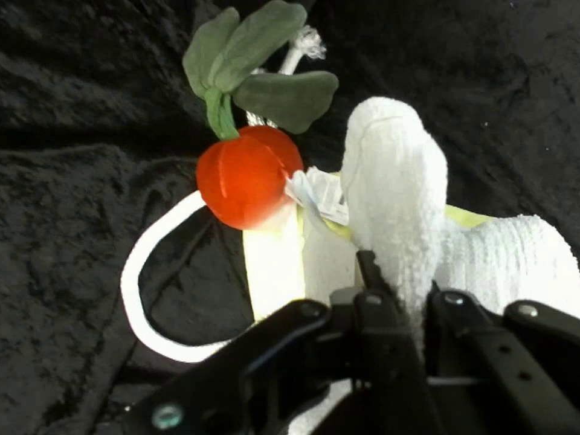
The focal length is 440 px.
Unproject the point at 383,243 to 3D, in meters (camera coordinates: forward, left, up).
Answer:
(0.151, -0.032, -0.009)

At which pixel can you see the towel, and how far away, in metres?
(394, 162), 0.154 metres

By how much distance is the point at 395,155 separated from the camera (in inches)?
6.11

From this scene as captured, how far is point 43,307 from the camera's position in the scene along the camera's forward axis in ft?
1.369

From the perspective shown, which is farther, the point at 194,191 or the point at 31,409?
the point at 31,409

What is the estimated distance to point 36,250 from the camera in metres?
0.411

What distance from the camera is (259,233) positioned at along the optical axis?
14.82 inches

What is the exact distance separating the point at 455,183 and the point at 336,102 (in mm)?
125

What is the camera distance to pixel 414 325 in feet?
0.456

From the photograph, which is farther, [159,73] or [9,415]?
[9,415]

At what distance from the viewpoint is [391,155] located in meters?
0.156

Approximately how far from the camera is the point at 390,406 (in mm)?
77

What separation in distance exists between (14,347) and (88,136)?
0.210m

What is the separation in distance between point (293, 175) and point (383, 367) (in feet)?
0.720

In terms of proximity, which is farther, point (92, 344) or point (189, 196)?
point (92, 344)

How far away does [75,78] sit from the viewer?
389 millimetres

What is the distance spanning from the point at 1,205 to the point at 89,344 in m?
0.147

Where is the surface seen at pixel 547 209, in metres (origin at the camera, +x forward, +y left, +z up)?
(0.379, -0.226, 0.007)
